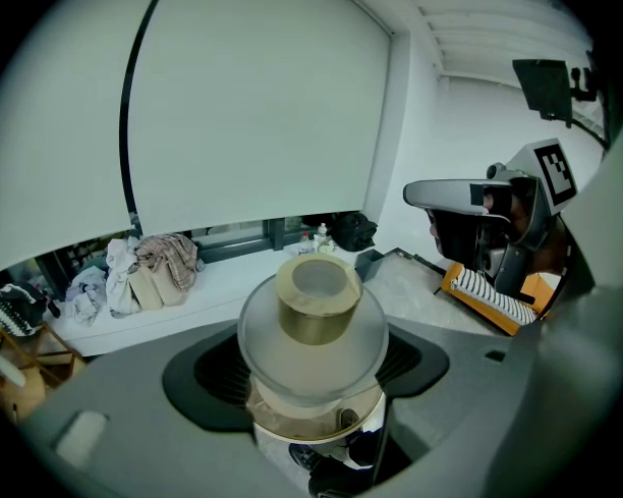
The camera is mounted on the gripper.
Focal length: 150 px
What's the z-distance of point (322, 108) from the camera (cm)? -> approx. 75.9 centimeters
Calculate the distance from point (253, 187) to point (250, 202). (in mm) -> approx. 84 millimeters
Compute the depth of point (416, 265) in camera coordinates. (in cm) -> approx. 195.2 centimeters
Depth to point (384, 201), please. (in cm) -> approx. 131.6 centimeters
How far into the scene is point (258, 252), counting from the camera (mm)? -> approx. 1124 millimeters
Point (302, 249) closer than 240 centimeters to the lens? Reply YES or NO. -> YES
